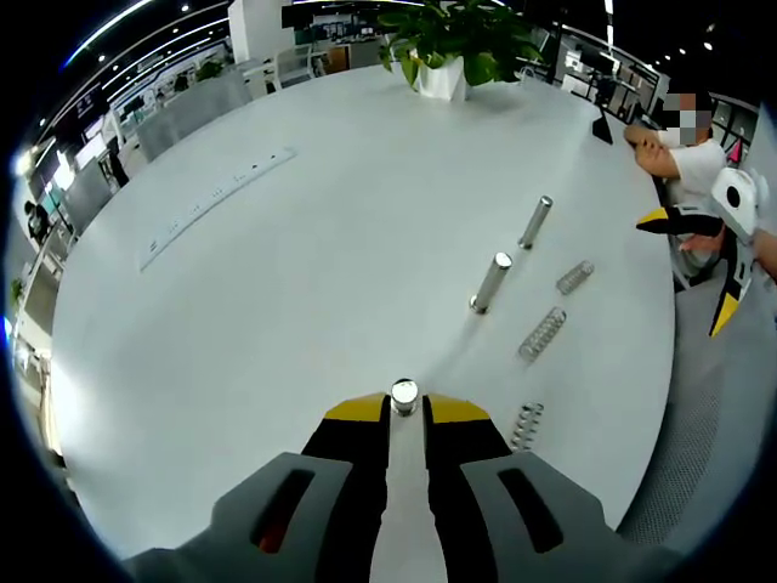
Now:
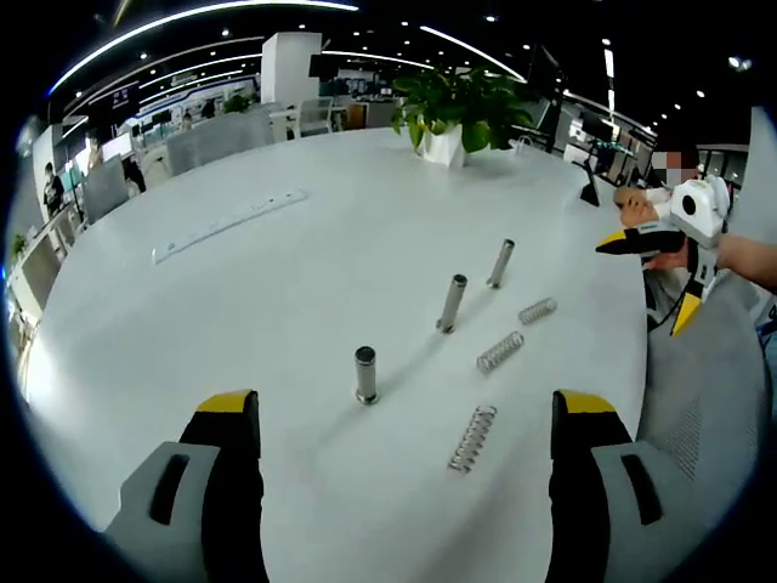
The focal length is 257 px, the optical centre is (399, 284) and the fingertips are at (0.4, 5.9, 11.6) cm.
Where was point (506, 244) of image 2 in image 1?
[543, 202]
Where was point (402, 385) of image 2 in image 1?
[440, 386]
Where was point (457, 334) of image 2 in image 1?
[493, 314]
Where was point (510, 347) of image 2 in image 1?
[553, 327]
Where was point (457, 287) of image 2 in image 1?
[498, 269]
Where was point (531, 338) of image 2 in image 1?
[572, 312]
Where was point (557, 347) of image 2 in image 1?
[599, 322]
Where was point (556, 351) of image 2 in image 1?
[598, 326]
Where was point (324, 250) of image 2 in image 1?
[323, 219]
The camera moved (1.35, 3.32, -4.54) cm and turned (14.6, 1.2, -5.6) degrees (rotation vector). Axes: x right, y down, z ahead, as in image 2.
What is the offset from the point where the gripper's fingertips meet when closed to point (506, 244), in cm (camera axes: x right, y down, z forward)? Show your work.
Match in image 1: (543, 202)
Lens distortion: too large to triangulate
Depth ≈ 24.2 cm
Right of the camera ≈ 10.9 cm
Down from the camera ≈ -4.0 cm
Offset = (right, down, depth) − fingertips = (10.9, -4.0, 24.2) − (0.4, 5.9, 11.6) = (10.5, -9.9, 12.6) cm
Would closing now pinch that exact spot? no
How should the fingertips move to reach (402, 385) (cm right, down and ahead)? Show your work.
Match in image 1: (440, 386)
Lens distortion: small
Corrected for the turn = (440, 386) rotated by (-14.6, -1.2, 5.6) degrees = (425, 476)
Disparity in y = 476 − 385 = 91 px
Pixels from centre = 476 − 284 = 192 px
Depth = (focal length × move down − pixels from centre × move ahead) / disparity = (257 × 3.32 − 192 × (-4.54)) / 91 = (853.24 − (-871.68)) / 91 = 1724.92 / 91 = 19.0 cm
Right of the camera ≈ 0.3 cm
Down from the camera ≈ 7.9 cm
Offset = (right, down, depth) − fingertips = (0.3, 7.9, 19.0) − (0.4, 5.9, 11.6) = (-0.1, 2.0, 7.4) cm
Would closing now pinch that exact spot? no
